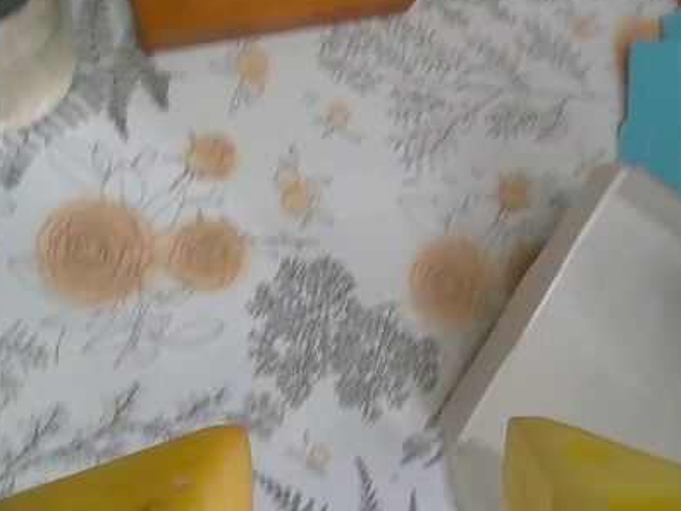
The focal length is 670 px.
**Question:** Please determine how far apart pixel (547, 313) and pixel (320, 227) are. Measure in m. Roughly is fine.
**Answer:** About 0.11 m

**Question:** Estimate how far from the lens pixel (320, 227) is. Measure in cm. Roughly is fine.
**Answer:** About 28 cm

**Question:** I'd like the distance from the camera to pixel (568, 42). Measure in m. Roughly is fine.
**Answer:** About 0.33 m

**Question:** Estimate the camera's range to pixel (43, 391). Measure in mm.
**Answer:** About 243 mm

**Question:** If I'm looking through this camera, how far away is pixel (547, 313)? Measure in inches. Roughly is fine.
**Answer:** About 12 in

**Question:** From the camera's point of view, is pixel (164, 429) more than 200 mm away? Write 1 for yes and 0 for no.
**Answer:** 1

